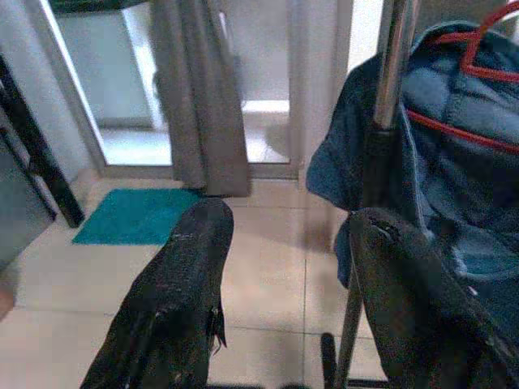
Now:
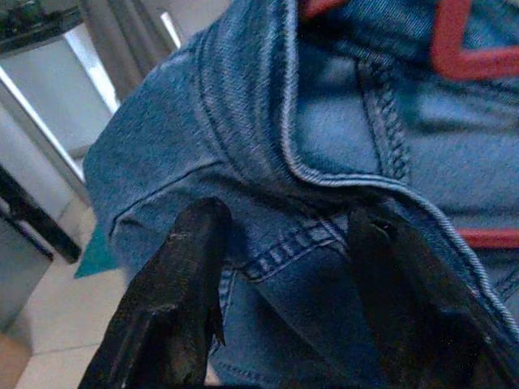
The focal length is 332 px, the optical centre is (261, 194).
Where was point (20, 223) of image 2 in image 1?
[35, 178]
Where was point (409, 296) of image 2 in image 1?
on the gripper
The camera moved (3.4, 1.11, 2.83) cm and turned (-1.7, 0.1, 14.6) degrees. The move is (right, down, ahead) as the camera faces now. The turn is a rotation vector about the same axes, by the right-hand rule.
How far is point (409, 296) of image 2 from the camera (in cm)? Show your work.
In image 1: it moves with the camera, so can't triangulate
Estimated depth ≈ 6.7 cm
